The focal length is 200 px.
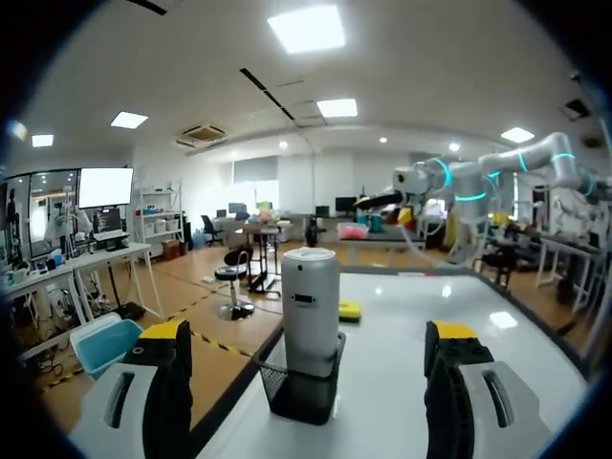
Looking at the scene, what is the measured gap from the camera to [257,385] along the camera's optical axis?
0.218 metres

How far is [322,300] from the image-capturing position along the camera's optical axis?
153mm

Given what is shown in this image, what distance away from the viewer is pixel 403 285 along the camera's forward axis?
566 mm

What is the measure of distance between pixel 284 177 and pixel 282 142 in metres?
1.022

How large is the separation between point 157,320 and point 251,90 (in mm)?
2988

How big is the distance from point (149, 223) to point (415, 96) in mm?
5356

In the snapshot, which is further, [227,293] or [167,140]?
[167,140]

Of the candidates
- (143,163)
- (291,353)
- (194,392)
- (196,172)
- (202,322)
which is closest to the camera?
(291,353)

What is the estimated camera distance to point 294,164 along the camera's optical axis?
198.08 inches

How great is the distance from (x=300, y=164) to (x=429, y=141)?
324.5 centimetres

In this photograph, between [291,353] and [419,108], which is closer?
[291,353]

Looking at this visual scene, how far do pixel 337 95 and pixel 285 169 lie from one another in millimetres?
2871

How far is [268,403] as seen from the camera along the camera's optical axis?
0.617 ft

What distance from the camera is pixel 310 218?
489.4 centimetres

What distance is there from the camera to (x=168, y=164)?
3.831 m

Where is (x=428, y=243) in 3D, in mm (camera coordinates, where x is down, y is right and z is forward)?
(159, 2747, 4158)

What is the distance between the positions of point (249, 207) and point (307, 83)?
12.697 feet

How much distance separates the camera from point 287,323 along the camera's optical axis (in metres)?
0.162

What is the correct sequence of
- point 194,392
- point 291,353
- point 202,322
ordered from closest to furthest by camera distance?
point 291,353 < point 194,392 < point 202,322

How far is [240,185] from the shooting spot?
17.559 ft

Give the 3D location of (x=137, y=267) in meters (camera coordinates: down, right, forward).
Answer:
(0.584, -3.297, 2.768)

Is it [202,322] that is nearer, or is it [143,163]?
[202,322]

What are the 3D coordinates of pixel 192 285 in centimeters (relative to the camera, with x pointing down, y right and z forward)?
(66.0, -159.1, 234.7)
